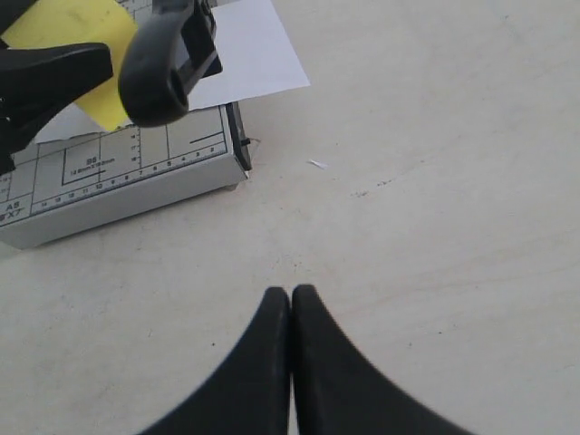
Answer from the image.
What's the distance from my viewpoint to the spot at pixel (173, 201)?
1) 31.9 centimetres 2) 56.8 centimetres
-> 1) 31.9 centimetres
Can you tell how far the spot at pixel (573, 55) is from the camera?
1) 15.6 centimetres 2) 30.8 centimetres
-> 2) 30.8 centimetres
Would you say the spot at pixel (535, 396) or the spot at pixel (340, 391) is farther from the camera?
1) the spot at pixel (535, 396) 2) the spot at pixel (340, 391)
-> 1) the spot at pixel (535, 396)
